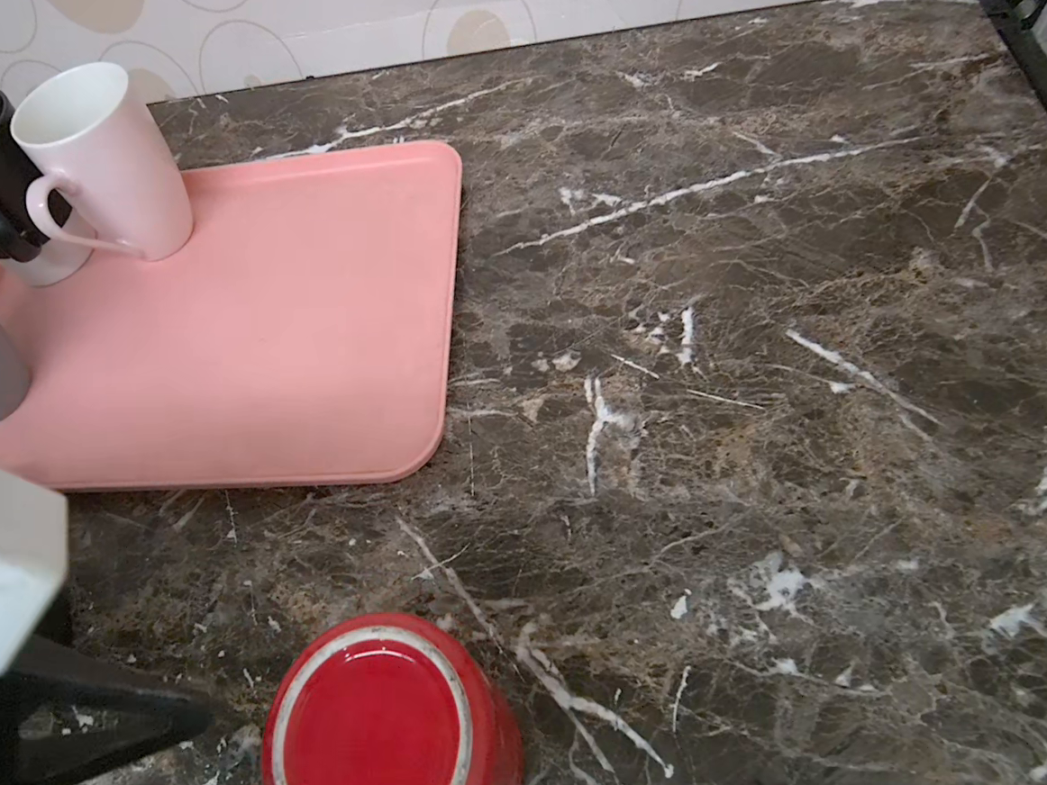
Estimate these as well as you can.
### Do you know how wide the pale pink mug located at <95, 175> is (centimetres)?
9.4 centimetres.

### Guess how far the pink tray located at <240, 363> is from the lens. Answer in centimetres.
40.1 centimetres.

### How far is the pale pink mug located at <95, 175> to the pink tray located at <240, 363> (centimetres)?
14.3 centimetres.

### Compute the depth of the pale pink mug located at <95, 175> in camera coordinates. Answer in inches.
15.3 inches.

